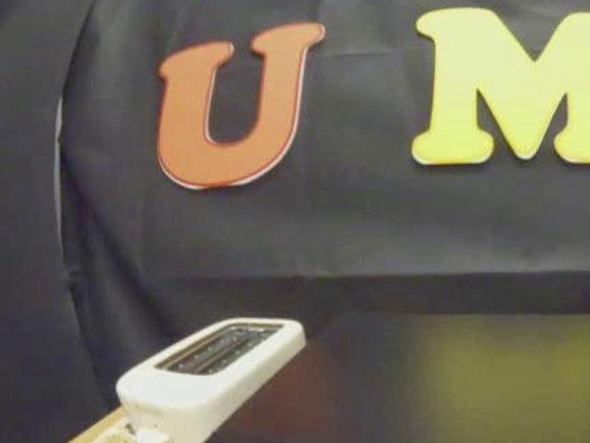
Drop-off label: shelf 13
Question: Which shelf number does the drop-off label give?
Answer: The drop-off label gives shelf 13.

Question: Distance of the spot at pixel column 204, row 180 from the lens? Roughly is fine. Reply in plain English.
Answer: That's 75 centimetres.

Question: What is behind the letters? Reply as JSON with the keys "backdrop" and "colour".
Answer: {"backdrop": "fabric-like sheet", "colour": "black"}

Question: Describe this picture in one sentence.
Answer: An orange letter U and a yellow letter M are on a black backdrop, with a white object with a dark panel on top below them and a dark, blurry surface at the lower right.

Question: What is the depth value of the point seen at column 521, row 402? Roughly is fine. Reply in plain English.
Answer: 18 centimetres.

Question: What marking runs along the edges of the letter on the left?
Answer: A thin, darker red outline runs along its edges.

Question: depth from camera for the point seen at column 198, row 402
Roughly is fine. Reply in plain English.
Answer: About 32 centimetres.

